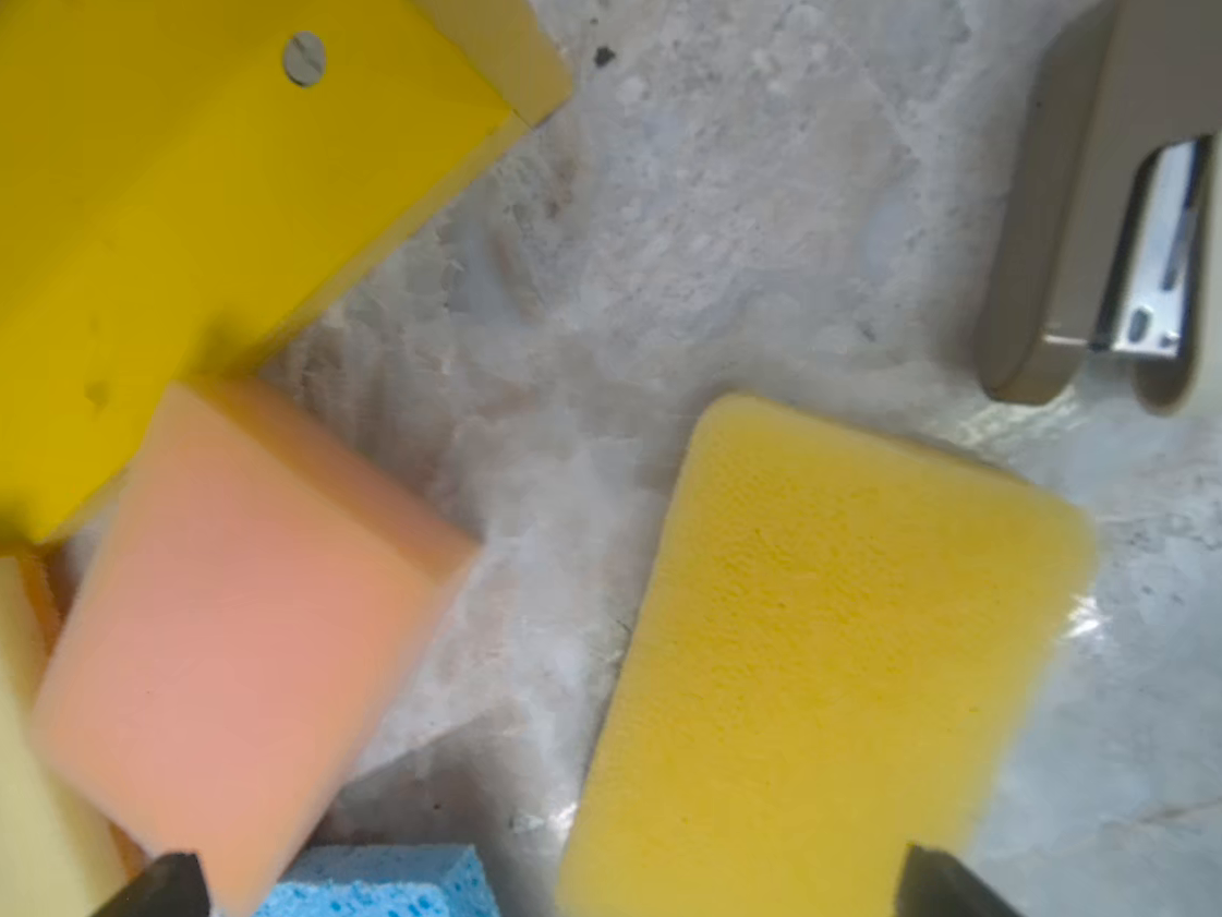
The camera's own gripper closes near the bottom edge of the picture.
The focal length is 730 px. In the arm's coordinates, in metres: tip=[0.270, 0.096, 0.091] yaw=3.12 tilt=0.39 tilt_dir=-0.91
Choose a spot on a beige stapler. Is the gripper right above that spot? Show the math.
Beige stapler: at (1148, 160)
Spot straight below the gripper: (612, 698)
Gap right in the picture ≈ 0.081 m
Gap up in the picture ≈ 0.092 m
Picture right, in the arm's axes = (cos(yaw), sin(yaw)) = (cos(3.12), sin(3.12)) = (-1.000, 0.022)
Picture up, in the arm's axes = (-sin(yaw), cos(yaw)) = (-0.022, -1.000)
Move = gap right × picture right + gap up × picture up = 0.081 × (-1.000, 0.022) + 0.092 × (-0.022, -1.000) = (-0.083, -0.090) m
New position = tip + move = (0.270, 0.096) + (-0.083, -0.090) = (0.187, 0.006) m
Length of the move = √((-0.083)² + (-0.090)²) = 0.122 m
Lined up (within 0.02 m)? 0.122 ≥ 0.02, so no
